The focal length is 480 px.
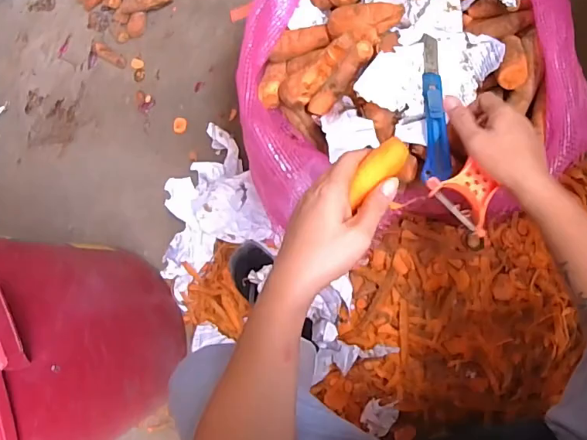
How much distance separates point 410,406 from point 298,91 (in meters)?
0.579

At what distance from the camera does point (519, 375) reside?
2.301ft

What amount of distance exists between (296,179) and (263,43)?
0.587 feet

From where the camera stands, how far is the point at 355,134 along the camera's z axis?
1.738 feet

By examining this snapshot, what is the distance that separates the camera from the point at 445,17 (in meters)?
0.517

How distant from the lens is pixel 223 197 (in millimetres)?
861

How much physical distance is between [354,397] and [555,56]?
652 mm

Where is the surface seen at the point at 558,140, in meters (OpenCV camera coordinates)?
(0.296, -0.087, 0.467)

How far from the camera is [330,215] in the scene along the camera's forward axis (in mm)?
366

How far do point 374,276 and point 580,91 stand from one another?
432 millimetres

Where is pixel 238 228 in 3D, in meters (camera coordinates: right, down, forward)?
(-0.099, 0.015, 0.854)

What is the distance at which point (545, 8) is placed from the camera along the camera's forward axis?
47.1 cm

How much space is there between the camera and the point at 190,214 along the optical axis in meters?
0.916

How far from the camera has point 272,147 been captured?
20.25 inches

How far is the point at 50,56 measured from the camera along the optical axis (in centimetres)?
109.9

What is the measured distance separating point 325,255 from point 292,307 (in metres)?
0.048

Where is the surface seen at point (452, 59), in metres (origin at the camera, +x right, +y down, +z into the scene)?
(0.191, -0.195, 0.532)
